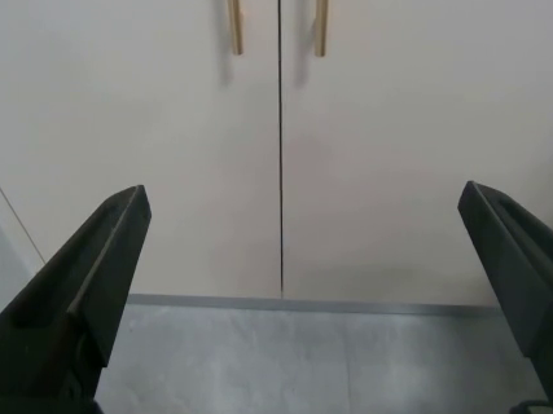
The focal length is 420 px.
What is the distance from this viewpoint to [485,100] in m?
0.484

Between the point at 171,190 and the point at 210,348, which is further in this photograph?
the point at 210,348

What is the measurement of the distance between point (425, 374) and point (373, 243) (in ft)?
1.036

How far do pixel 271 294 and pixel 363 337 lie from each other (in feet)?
0.735

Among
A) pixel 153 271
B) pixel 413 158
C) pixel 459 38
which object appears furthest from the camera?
pixel 153 271

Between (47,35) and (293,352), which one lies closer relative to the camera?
(47,35)

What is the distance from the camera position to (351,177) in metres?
0.573

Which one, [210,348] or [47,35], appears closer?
[47,35]

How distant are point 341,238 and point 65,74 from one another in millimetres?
434

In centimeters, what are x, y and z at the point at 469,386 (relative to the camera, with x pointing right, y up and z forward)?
(35.8, -33.3, 77.1)

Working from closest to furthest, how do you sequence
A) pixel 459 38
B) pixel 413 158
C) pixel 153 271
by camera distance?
1. pixel 459 38
2. pixel 413 158
3. pixel 153 271

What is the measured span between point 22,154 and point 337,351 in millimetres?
637

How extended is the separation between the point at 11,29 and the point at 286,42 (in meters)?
0.296

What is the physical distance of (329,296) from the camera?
30.20 inches

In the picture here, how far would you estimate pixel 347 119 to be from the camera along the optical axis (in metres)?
0.511

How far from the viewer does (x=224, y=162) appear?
0.564 metres

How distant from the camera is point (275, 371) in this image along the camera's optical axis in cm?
79.8

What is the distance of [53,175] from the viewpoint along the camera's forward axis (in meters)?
0.588

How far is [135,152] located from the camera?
55.7 cm

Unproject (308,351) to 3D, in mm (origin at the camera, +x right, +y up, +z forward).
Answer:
(63, -285, 826)

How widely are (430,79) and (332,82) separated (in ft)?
0.357

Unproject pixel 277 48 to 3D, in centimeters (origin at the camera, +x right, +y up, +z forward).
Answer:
(0.1, 17.0, 45.6)

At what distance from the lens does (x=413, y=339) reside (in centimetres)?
83.8
